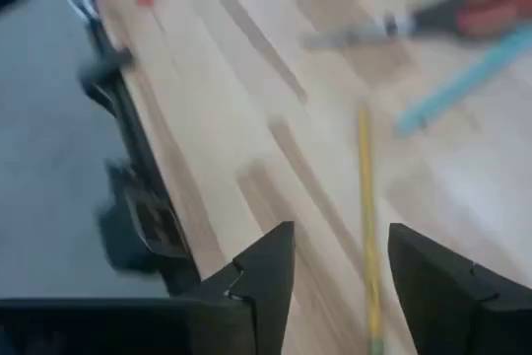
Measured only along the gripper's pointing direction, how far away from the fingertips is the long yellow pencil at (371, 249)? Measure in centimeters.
8.8 cm
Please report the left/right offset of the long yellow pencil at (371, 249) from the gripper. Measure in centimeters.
2.9 cm to the right
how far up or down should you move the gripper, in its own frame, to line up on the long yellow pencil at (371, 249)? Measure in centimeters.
6.3 cm down
